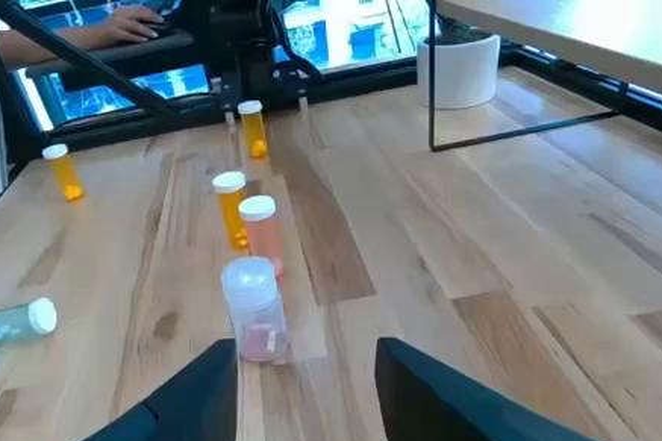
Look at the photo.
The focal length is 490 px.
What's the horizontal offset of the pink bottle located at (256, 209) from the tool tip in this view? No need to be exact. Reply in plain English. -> It comes to 2 cm left.
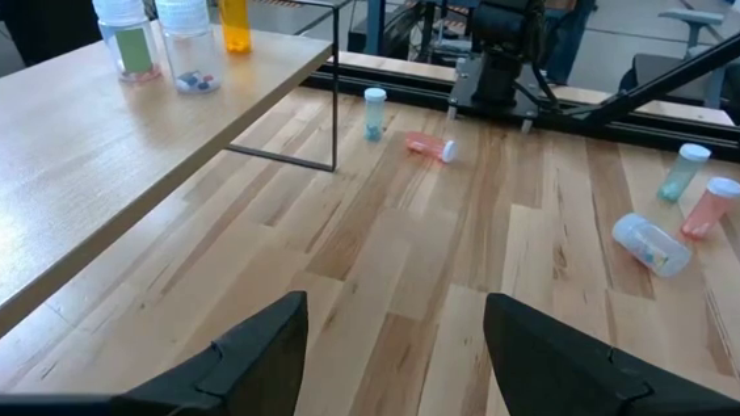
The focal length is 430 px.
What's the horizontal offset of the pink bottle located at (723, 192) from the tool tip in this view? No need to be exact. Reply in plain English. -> It comes to 32 cm right.
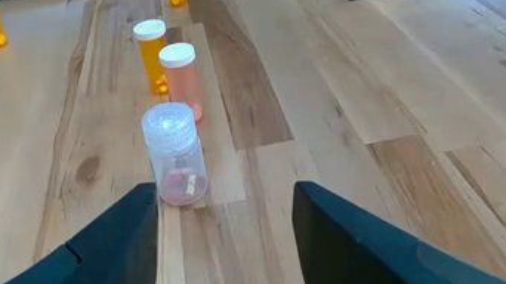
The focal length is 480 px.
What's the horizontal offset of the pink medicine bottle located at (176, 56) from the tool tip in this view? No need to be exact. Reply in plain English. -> It comes to 2 cm left.
